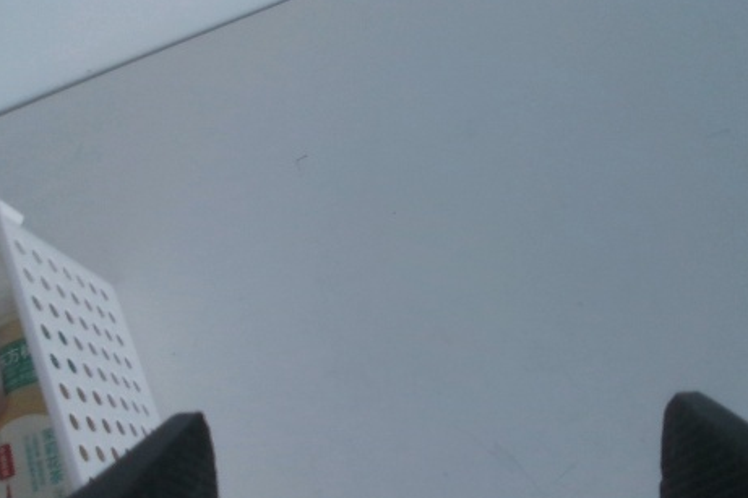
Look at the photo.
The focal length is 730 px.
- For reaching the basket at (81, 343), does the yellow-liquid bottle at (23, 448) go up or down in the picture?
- up
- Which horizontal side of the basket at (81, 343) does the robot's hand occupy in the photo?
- right
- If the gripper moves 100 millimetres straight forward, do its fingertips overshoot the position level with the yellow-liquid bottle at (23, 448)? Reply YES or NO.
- NO
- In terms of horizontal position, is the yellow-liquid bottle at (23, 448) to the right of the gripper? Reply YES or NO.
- NO
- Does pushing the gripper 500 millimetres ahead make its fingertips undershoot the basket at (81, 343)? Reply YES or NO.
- NO
